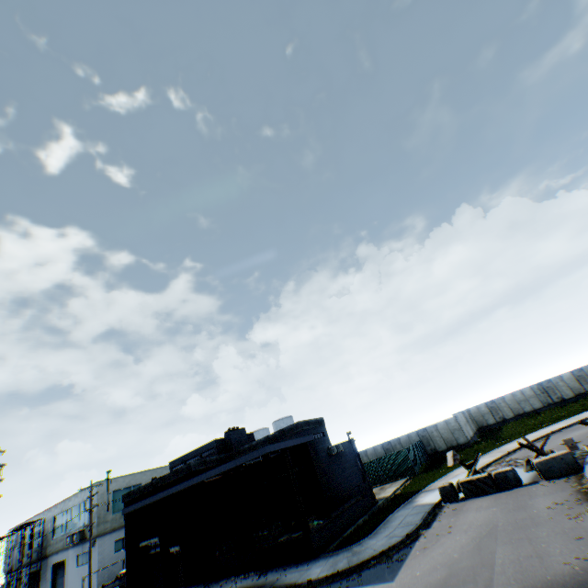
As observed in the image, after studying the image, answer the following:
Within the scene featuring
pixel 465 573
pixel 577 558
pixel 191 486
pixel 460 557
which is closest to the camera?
pixel 577 558

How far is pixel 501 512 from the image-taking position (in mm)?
13203

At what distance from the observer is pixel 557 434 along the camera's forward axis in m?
24.3

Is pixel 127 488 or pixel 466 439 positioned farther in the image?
pixel 127 488

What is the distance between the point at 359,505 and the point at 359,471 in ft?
14.5

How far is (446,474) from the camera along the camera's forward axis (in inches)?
939

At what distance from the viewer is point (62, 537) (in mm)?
34656

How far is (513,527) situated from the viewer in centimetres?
1136

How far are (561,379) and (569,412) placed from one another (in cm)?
1158

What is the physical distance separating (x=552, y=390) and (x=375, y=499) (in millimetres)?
31172

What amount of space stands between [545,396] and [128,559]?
5012 cm

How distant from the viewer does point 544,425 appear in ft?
94.3

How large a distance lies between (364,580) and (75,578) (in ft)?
124

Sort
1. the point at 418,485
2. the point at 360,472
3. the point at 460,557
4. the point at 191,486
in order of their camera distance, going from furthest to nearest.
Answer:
the point at 360,472, the point at 418,485, the point at 191,486, the point at 460,557

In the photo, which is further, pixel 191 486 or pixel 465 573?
pixel 191 486

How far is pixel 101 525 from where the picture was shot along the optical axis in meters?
31.5

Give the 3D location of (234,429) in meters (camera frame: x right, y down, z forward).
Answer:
(-5.56, 12.72, 27.59)

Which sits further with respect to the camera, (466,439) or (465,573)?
(466,439)

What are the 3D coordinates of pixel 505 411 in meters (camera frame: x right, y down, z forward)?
(29.69, 16.42, 41.22)

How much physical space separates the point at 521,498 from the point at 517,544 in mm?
5004

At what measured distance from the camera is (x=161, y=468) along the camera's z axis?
128ft

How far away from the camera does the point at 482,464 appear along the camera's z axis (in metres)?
22.6

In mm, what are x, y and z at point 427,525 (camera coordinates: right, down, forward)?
(6845, 11832, 15055)
